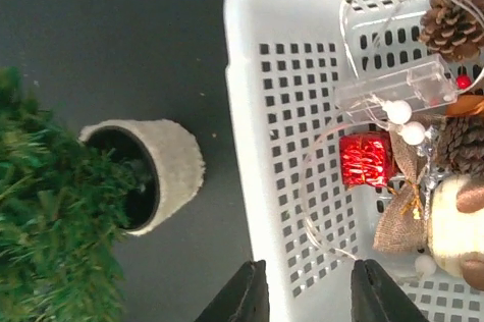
The forward distance from the fingertips along the tool axis to the small red gift box near x=365, y=160 is 167 mm.
For alignment with the small red gift box near x=365, y=160, the direction of travel is right.
